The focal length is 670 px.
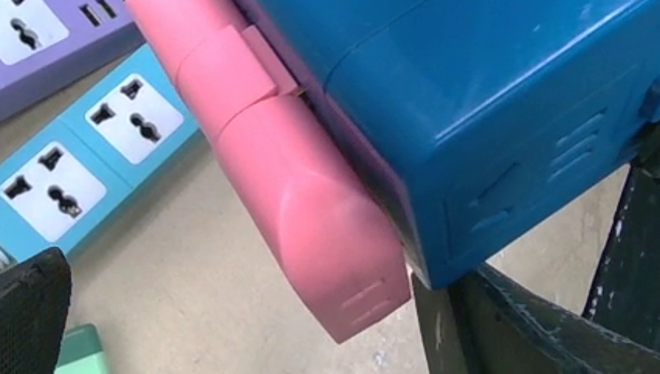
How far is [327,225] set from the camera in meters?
0.09

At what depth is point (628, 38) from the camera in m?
0.08

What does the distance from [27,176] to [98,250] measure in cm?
5.2

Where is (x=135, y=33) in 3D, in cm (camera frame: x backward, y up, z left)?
(-32.1, 7.6, 9.7)

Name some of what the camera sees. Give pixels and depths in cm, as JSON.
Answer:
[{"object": "snug pink plug", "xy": [271, 154], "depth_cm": 9.0}]

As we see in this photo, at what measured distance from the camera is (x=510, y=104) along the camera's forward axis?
0.07 m

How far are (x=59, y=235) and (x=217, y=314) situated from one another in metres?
0.09

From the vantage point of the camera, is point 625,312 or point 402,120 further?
point 625,312

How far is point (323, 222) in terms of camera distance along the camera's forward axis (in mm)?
87

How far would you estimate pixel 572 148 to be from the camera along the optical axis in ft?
0.31

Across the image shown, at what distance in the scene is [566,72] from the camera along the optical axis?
74 mm

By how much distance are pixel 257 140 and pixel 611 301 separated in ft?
1.18

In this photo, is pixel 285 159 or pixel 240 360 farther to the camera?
pixel 240 360

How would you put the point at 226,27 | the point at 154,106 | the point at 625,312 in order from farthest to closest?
the point at 625,312 → the point at 154,106 → the point at 226,27

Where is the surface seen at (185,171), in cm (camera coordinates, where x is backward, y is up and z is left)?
(-33.6, 0.8, 7.4)

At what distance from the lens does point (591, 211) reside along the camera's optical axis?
0.42m

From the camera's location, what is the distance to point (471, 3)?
0.244 feet
